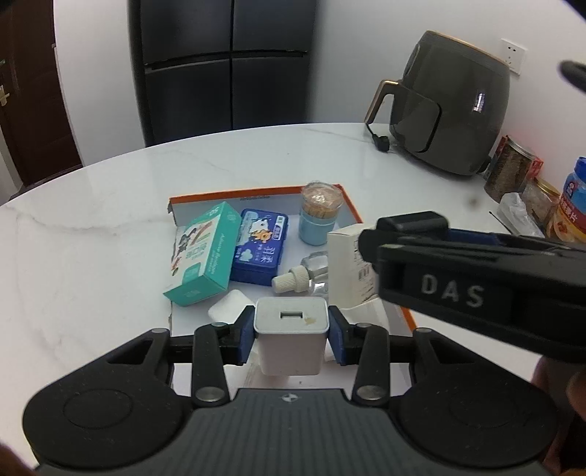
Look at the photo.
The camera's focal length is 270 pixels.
Input: Depth-wise, point (455, 348) or the white marble table at pixel (91, 256): which comes first?
Output: Point (455, 348)
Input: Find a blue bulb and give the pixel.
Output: I don't see the blue bulb anywhere in the frame.
Input: Is point (216, 214) located more distant from the camera compared to point (292, 127)?
Output: No
Input: What distance separates point (68, 291) from the camera?
Output: 25.3 centimeters
